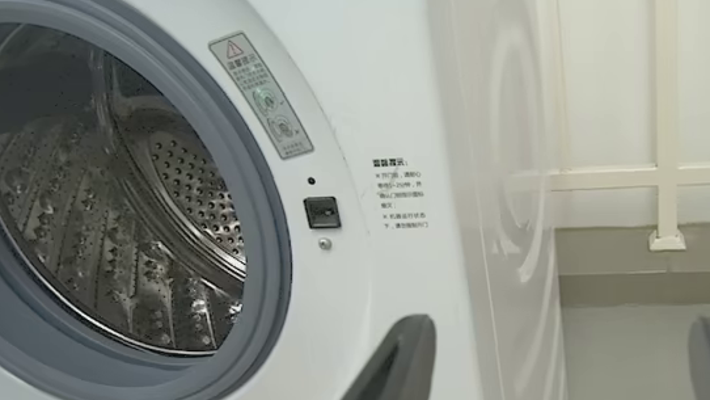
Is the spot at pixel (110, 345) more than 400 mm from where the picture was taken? yep
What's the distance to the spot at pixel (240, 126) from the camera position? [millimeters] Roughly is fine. around 460 mm
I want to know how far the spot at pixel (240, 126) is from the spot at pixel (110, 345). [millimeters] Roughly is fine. around 300 mm
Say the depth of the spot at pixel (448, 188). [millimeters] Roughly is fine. around 397 mm
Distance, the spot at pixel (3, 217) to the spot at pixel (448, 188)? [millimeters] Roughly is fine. around 452 mm
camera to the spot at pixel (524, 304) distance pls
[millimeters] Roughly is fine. around 586 mm
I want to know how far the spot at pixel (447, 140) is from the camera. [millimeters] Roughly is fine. around 392 mm
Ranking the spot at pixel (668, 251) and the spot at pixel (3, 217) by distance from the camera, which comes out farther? the spot at pixel (668, 251)
